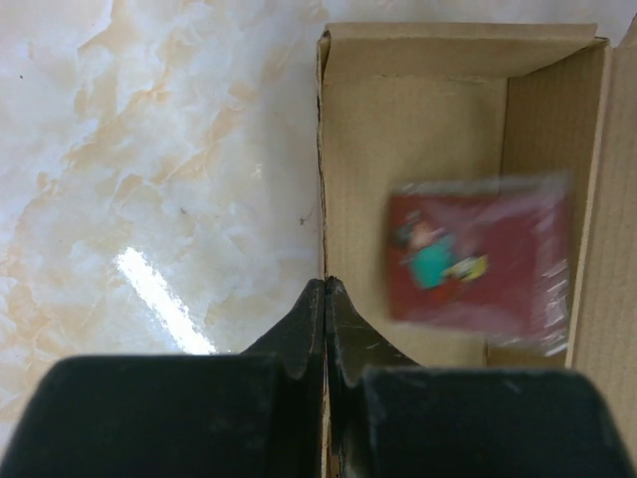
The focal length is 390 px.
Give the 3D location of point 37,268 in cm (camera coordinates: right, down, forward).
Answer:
(-13.0, 1.3, 17.5)

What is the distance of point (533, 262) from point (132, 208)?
17.2 cm

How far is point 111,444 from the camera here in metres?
0.030

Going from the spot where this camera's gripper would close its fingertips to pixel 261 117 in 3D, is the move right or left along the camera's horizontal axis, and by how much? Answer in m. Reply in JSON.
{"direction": "left", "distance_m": 0.028}

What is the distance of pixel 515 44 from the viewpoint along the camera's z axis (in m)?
0.132

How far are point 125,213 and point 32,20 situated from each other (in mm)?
83

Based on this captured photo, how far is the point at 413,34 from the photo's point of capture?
0.123 meters

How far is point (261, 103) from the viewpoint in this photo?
0.170 metres

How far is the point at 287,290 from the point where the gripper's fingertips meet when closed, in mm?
44

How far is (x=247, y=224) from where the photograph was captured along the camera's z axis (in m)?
0.180

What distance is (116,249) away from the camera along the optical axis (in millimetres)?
177

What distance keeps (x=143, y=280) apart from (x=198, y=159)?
0.062 metres

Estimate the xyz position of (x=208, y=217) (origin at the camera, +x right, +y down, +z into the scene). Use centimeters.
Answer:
(-5.3, -1.0, 17.8)

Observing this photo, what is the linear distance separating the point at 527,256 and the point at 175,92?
0.161 meters

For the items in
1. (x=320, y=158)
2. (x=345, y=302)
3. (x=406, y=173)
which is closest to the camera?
(x=345, y=302)

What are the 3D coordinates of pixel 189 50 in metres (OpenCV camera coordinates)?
(-0.056, -0.080, 0.162)

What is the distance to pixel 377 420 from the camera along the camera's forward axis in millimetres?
31

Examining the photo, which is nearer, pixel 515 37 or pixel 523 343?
pixel 515 37

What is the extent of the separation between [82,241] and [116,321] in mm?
41

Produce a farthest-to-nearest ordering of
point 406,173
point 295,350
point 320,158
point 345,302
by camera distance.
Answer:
1. point 406,173
2. point 320,158
3. point 345,302
4. point 295,350

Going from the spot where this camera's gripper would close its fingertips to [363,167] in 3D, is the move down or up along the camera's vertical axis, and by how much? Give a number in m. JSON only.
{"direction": "up", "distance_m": 0.052}

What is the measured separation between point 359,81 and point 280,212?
0.068m

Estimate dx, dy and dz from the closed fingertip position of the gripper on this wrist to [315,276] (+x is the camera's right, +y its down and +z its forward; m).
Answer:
(-0.005, -0.001, 0.040)

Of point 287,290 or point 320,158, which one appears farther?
point 287,290

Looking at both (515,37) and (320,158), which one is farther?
(320,158)

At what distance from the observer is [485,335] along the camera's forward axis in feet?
0.559

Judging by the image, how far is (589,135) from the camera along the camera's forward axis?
139 millimetres
